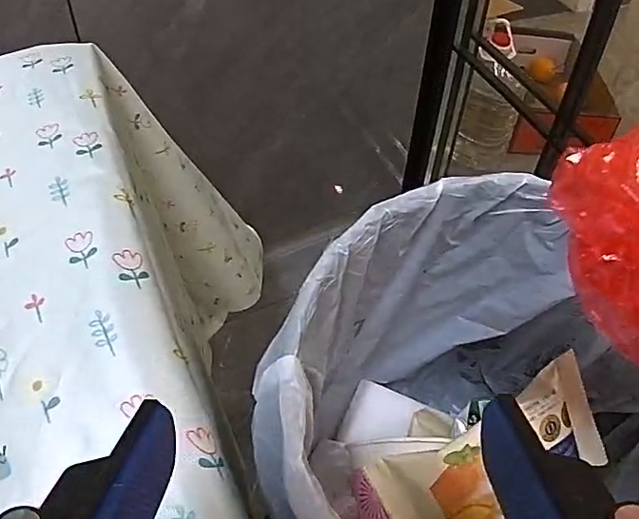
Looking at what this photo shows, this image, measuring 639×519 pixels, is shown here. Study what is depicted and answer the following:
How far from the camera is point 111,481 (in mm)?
87

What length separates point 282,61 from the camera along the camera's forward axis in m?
0.78

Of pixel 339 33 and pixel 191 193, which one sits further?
pixel 339 33

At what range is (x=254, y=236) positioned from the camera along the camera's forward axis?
2.601ft

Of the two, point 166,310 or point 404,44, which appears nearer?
point 166,310

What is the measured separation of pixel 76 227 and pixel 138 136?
20.8 centimetres

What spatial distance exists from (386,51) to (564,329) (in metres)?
0.61

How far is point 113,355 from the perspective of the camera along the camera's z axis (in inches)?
9.60

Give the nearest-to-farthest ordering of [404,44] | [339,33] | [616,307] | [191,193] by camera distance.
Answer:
[616,307]
[191,193]
[339,33]
[404,44]

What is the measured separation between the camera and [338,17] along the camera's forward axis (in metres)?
0.76

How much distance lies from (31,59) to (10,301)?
0.22 metres

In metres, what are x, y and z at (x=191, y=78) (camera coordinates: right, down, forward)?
(-0.168, -0.238, 0.732)

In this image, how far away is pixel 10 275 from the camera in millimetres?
267

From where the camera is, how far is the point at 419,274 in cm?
35.4

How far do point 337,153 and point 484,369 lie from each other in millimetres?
603

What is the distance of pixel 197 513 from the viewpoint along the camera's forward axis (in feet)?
0.67

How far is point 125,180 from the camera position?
0.32m

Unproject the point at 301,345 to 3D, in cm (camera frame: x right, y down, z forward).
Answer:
(-0.8, 3.7, 24.9)

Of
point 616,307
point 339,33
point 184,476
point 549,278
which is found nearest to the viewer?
point 616,307

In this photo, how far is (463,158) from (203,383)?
1.04m

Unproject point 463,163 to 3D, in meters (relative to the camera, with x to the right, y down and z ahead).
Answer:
(0.307, -0.206, 1.214)

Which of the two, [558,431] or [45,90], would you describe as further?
[45,90]

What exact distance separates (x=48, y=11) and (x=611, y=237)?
63.6cm
